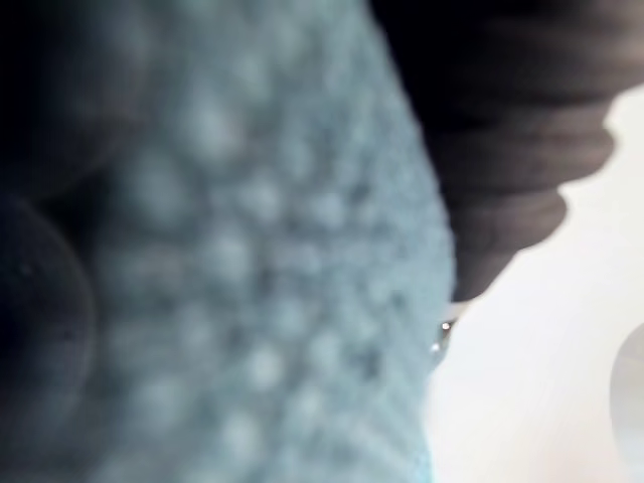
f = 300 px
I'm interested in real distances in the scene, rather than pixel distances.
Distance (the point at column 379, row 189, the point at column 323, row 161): 1.7cm.
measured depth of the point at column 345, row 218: 6.6cm.
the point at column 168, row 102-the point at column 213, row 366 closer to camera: The point at column 168, row 102.
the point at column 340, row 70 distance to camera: 6.3cm.
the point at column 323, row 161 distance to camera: 6.3cm.
